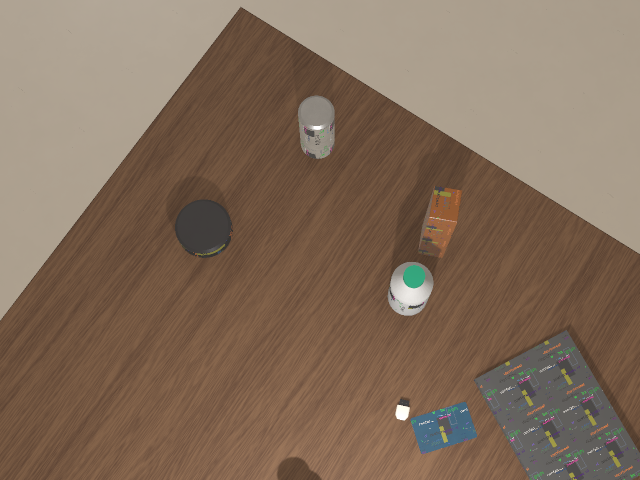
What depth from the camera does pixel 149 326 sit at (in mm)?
1543

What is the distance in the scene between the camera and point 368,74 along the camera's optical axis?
92.29 inches

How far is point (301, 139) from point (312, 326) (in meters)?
0.284

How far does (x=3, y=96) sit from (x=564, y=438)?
150.8 cm

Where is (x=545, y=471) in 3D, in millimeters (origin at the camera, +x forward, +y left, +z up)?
(1468, -322, -331)

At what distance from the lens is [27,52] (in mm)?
2370

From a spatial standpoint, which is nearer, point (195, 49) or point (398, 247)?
point (398, 247)

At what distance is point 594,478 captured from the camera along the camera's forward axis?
1.464 meters

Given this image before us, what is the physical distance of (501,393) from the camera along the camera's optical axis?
1.497m

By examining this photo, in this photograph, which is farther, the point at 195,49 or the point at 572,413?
the point at 195,49

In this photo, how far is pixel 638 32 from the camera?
2.362m

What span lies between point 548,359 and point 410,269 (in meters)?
0.266

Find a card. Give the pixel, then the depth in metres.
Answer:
[443,428], 1.497 metres

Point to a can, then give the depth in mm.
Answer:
[317,126], 1479 mm

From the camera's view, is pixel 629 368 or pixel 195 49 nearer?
pixel 629 368

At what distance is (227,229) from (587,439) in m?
0.609

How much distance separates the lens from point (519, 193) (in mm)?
1589

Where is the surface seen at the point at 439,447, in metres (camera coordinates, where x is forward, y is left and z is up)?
(1.490, -0.173, -0.301)

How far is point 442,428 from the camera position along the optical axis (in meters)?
1.497
